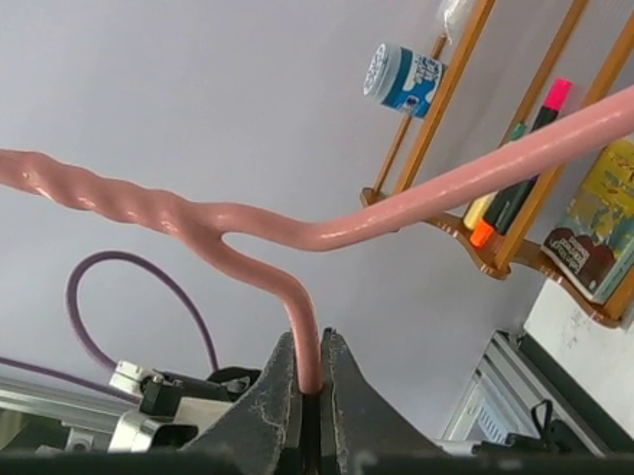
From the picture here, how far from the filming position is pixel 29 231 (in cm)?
77.5

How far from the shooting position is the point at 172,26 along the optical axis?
709 millimetres

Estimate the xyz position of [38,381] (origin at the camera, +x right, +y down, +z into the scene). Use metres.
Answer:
(-0.423, 0.219, 0.845)

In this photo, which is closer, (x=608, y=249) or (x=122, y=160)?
(x=608, y=249)

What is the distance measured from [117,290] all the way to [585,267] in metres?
0.632

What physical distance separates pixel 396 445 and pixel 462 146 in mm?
758

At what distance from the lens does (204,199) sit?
2.564 feet

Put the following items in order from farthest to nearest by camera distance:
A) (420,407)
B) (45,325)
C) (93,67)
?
1. (420,407)
2. (45,325)
3. (93,67)

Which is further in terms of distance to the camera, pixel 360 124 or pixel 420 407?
pixel 420 407

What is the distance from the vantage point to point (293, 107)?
75.4 centimetres

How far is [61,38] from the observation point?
27.58 inches

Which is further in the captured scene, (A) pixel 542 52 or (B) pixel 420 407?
(B) pixel 420 407

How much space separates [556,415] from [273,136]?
1.704 ft

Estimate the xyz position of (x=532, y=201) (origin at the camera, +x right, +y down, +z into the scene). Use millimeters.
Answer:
(238, -40, 622)

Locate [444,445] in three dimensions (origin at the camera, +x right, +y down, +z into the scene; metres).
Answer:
(0.210, 0.343, 0.912)

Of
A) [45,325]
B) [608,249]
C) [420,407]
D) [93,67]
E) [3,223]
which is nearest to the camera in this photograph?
[608,249]

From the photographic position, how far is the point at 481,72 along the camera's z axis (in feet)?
2.500

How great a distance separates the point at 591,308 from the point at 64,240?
69.0 centimetres

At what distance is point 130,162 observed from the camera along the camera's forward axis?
0.756 meters

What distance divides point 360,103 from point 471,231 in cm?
22.5

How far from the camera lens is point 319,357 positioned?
11.5 cm

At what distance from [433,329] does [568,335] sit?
210 mm

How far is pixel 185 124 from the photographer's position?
74.7 centimetres
